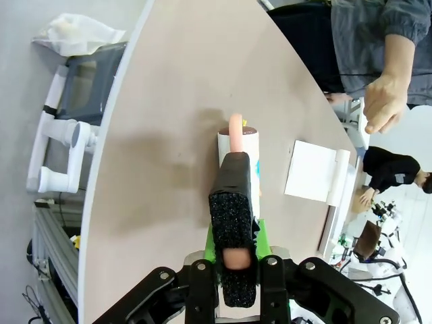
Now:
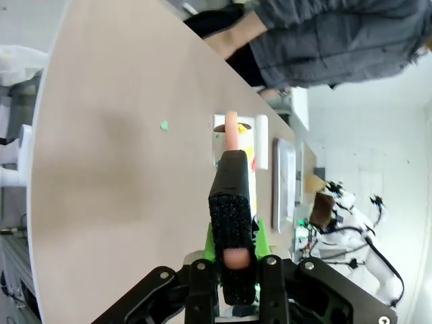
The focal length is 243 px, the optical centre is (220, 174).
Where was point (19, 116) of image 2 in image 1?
[75, 87]
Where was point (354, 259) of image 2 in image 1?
[379, 285]
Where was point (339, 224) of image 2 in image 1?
[379, 256]
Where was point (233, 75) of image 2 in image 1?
[318, 94]
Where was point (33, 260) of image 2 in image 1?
[82, 303]
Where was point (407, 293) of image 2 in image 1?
out of view
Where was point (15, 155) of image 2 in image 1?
[65, 137]
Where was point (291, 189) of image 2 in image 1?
[343, 213]
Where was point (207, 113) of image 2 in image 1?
[290, 137]
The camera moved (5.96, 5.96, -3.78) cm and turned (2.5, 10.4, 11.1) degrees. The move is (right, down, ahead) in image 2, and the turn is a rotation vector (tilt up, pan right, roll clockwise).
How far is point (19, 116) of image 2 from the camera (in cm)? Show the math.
Match in image 1: (75, 87)
Lens distortion: too large to triangulate
Depth by eye ≈ 72.7 cm
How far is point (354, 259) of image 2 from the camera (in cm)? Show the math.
Match in image 1: (379, 285)
Lens distortion: too large to triangulate
Depth by eye ≈ 242.5 cm
